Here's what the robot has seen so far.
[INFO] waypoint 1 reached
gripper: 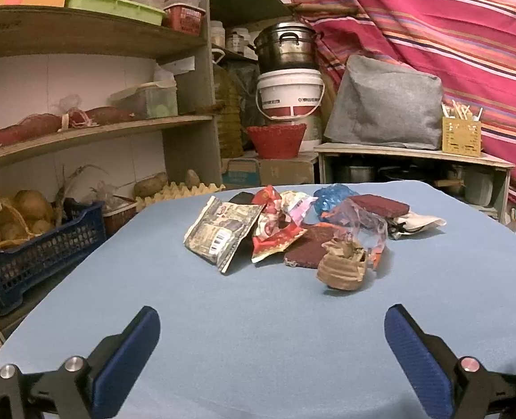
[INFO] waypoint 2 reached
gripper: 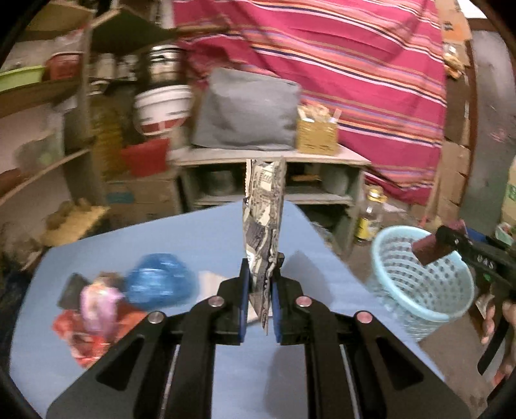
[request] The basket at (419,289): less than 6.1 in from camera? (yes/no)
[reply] no
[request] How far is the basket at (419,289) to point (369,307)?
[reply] Best guess: 11.3 in.
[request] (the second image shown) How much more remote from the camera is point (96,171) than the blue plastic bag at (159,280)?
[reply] Close to 13.7 in.
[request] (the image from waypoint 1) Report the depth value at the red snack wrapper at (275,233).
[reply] It's about 13.3 in away.
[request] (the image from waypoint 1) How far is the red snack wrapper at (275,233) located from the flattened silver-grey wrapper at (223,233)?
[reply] roughly 2.6 in
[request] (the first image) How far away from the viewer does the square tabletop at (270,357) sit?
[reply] 7.5 in, roughly.
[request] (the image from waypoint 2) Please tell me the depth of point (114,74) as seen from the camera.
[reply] Approximately 26.6 in.
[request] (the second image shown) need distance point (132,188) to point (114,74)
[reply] About 29.0 in.
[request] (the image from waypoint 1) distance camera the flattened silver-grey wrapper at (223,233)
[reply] Somewhere near 13.5 in.
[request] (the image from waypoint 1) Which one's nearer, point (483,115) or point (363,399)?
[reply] Point (363,399) is closer.
